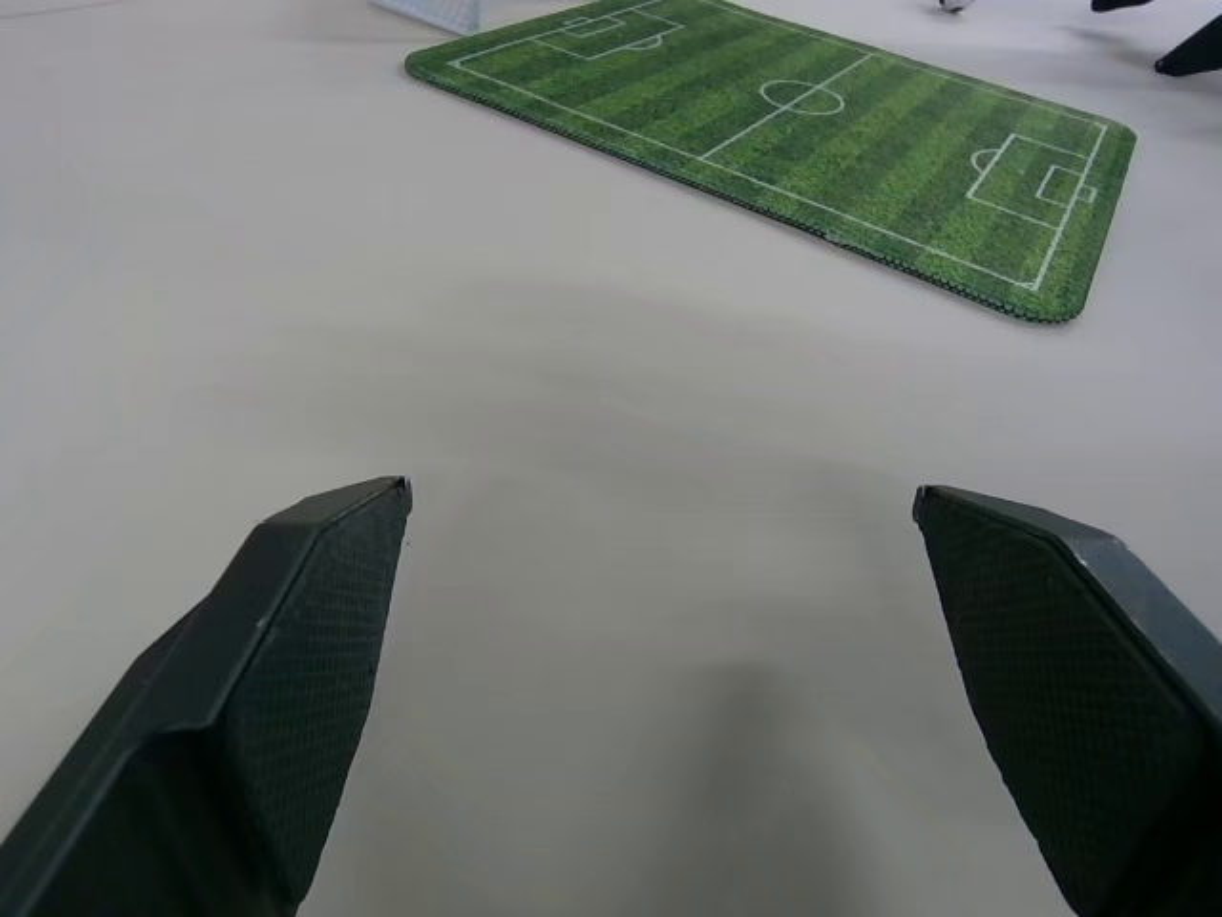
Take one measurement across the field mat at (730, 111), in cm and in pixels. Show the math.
Physical size: about 23.5 cm
Edge pixels: (484, 32), (1105, 232)
Size in the image = sqrt((1105 - 484)^2 + (232 - 32)^2) = 652 px
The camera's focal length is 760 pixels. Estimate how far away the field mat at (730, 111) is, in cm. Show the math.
Depth = focal length * physical size / size in the image = 760 * 23.5 / 652 = 27.4 cm
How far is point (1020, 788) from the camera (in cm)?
7.6
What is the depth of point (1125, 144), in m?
0.30
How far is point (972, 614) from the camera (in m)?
0.09
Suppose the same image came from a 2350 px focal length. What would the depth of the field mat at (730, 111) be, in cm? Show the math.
Depth = focal length * physical size / size in the image = 2350 * 23.5 / 652 = 84.7 cm
